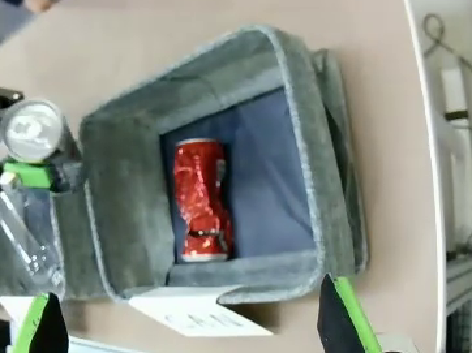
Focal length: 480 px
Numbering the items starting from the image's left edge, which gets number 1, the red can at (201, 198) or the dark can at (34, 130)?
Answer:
The dark can.
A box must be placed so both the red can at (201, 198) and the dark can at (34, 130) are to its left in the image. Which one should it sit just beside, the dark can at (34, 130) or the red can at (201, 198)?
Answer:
The red can.
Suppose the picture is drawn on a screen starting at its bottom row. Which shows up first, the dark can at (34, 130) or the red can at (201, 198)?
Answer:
The red can.
